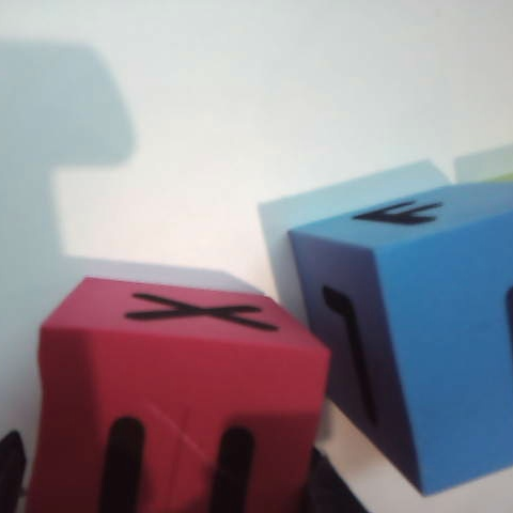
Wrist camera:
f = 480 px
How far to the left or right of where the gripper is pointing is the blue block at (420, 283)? Looks like 4.8 cm to the right.
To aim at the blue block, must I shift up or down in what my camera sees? That's a move up.
